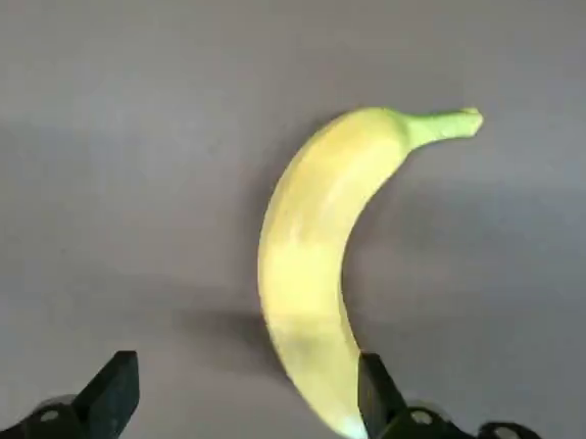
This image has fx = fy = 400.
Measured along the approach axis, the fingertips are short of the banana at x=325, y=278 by 2.8 centimetres.
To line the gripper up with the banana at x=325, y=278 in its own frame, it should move 3.2 centimetres to the right and 2.7 centimetres up.
